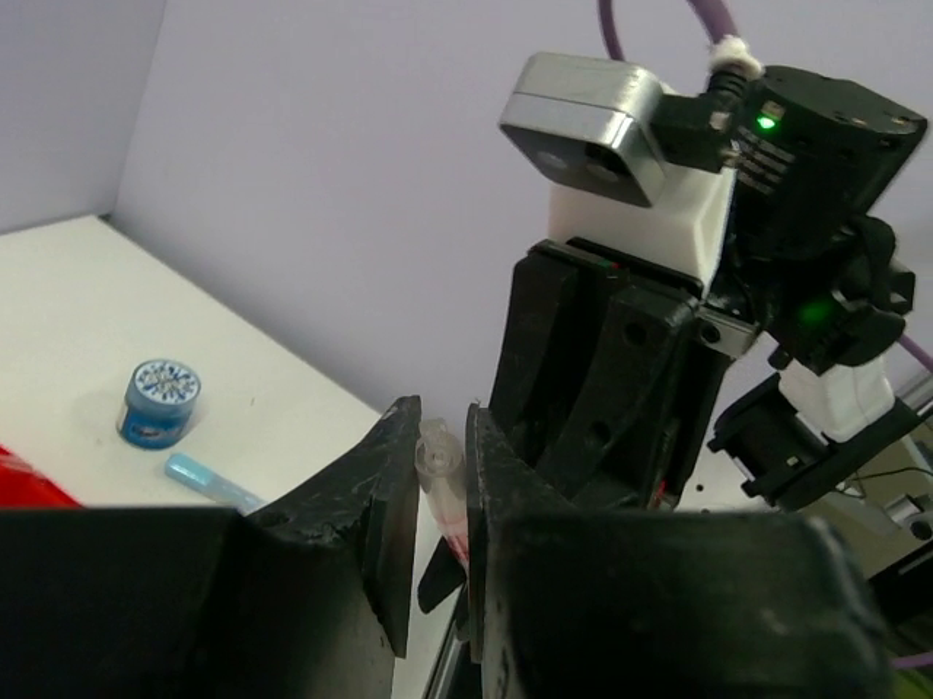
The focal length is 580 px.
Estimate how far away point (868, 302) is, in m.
0.251
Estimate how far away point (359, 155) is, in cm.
72.6
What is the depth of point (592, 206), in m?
0.185
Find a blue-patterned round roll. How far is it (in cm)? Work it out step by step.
Location: (164, 389)
Endpoints: (144, 448), (173, 361)
Span in pixels = √((173 − 144)² + (448 − 361)²) = 92 px
Actual span ≈ 9.1 cm
Distance = focal length × actual span / span in pixels = 580 × 9.1 / 92 = 57.4 cm
